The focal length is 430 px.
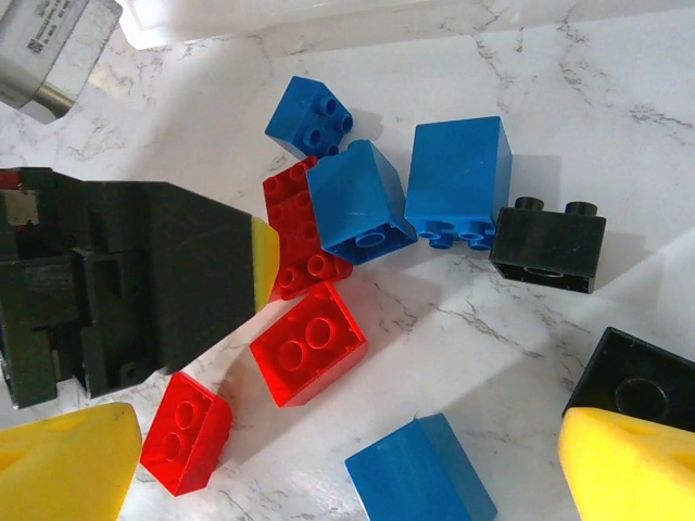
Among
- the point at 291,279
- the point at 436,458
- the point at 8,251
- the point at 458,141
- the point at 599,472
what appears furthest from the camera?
the point at 291,279

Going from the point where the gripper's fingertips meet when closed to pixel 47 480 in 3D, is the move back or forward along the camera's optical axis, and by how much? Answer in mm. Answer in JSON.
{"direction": "back", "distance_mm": 26}

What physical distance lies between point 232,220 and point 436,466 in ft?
0.334

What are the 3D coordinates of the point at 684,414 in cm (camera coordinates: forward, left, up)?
(11.6, -9.2, -4.1)

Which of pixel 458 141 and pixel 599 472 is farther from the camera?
pixel 458 141

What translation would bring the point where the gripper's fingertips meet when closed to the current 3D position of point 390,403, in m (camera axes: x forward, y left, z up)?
(0.085, -0.017, -0.022)

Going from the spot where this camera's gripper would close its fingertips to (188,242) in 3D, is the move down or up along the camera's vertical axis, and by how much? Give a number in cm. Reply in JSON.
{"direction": "up", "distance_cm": 4.3}

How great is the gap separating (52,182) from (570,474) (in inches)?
6.30

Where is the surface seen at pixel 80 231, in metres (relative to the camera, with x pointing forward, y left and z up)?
(0.126, 0.079, 0.010)

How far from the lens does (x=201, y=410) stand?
0.197m

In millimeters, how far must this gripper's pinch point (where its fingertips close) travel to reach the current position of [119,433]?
48

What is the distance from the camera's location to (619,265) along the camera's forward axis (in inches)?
5.91

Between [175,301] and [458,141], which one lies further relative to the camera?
[458,141]

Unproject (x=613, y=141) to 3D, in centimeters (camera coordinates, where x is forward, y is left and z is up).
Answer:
(16.0, -10.0, 4.6)

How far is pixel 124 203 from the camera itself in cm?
11.9

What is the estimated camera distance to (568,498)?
5.58 inches

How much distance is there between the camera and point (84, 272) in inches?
4.65

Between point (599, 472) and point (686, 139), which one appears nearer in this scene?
point (599, 472)

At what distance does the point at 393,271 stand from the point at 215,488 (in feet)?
0.454

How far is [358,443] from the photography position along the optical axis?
180 mm

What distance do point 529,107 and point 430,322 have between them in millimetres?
99

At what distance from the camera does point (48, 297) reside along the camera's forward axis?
114mm

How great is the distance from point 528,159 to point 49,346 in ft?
0.586

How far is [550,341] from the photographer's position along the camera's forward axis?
0.155 meters

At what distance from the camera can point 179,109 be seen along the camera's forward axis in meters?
0.295

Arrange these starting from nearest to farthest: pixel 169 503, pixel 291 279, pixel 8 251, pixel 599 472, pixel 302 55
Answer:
pixel 599 472
pixel 8 251
pixel 291 279
pixel 169 503
pixel 302 55

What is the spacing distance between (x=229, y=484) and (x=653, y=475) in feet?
0.621
